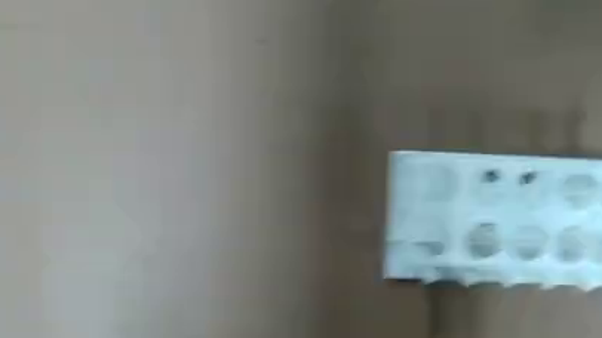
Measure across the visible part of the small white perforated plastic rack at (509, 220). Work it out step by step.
Actual size ≈ 8.1 cm
Opposite edges: (571, 284), (577, 158)
Size in pixels = √((577 − 571)² + (284 − 158)²) = 126 px
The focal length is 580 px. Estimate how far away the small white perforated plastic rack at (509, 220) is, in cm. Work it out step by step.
Distance = focal length × actual size ÷ size in pixels = 580 × 8.1 ÷ 126 = 37.3 cm
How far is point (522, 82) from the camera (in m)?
0.437
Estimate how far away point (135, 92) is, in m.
0.438
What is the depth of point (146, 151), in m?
0.448
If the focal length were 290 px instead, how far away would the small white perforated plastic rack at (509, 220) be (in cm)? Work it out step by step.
Distance = focal length × actual size ÷ size in pixels = 290 × 8.1 ÷ 126 = 18.6 cm
